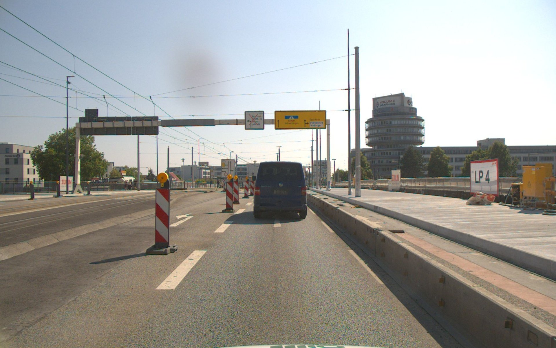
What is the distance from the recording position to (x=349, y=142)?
35747 millimetres

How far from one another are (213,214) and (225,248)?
8.30 metres

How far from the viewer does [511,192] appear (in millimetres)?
18718

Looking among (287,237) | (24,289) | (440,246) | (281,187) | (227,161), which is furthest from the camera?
(227,161)

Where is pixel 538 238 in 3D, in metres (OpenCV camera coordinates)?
(5.34, 1.34, 9.75)

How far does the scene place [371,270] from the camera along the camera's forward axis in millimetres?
7525

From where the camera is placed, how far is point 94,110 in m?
54.0

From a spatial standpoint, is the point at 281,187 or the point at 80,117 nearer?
the point at 281,187

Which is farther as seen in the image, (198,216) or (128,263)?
(198,216)

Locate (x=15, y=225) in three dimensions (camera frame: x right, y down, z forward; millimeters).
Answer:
(-7182, 1390, 12573)

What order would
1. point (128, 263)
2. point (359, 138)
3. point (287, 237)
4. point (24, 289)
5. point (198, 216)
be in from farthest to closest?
point (359, 138)
point (198, 216)
point (287, 237)
point (128, 263)
point (24, 289)

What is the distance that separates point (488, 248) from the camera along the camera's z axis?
10.1 meters

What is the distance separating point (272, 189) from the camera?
15.4 meters

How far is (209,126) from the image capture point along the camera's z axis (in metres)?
52.9

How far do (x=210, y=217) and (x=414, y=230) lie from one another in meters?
6.97

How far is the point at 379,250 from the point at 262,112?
4513cm

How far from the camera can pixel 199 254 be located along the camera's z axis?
29.0 ft

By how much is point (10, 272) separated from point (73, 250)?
2.01 metres

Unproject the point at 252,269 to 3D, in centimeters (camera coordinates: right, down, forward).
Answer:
(-48, 153, 762)

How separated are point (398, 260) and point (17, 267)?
6.03 m

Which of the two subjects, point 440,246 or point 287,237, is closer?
point 440,246

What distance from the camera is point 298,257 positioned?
8.60 meters

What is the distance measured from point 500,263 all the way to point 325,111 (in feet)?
147
